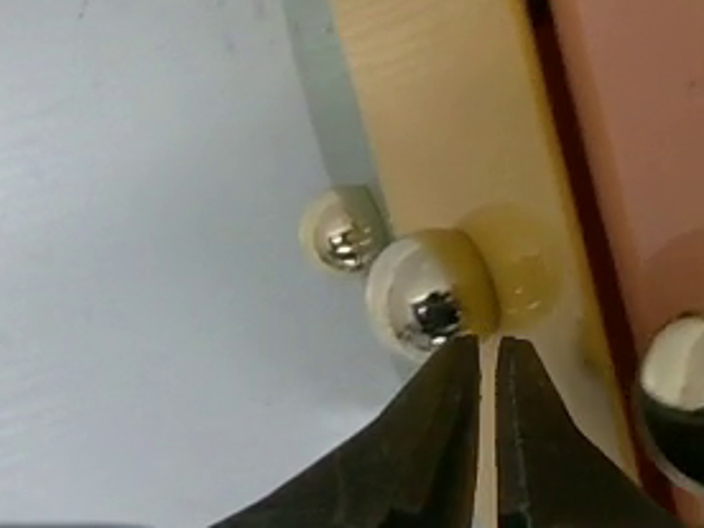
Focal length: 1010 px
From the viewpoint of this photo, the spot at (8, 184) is 28.3 cm away.
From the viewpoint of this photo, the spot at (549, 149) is 13.7 cm away.
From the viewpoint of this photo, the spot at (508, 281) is 15.9 cm away.
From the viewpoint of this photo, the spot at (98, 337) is 29.5 cm away.
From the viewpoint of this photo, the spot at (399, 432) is 10.4 cm away.
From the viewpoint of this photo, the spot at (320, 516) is 8.3 cm away.
